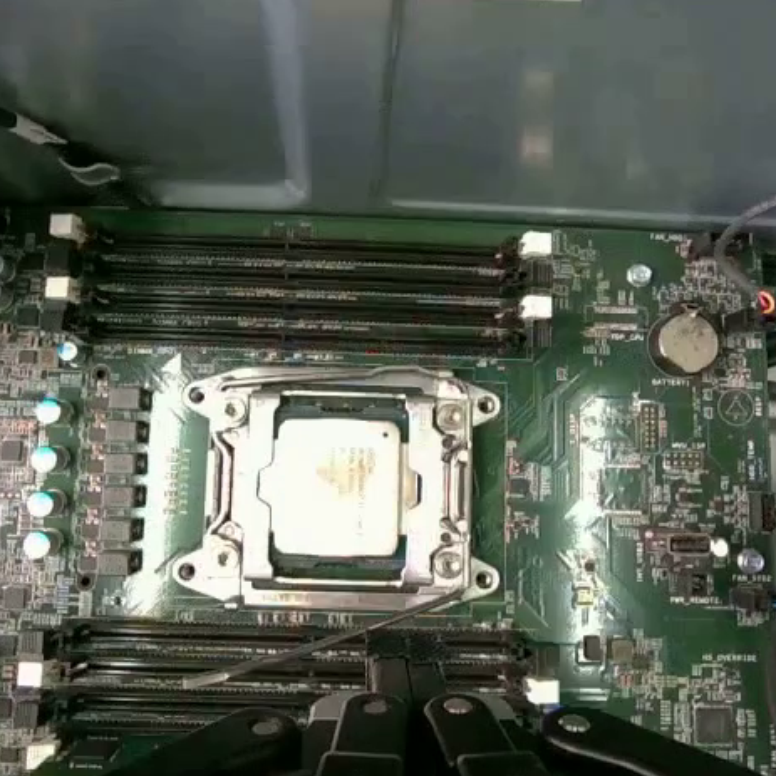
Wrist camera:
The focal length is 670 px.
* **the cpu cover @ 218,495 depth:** 20.9cm
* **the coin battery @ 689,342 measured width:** 2.2cm
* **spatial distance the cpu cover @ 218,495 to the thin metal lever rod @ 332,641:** 5.8cm
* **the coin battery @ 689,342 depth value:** 21.7cm
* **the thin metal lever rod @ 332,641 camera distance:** 20.6cm
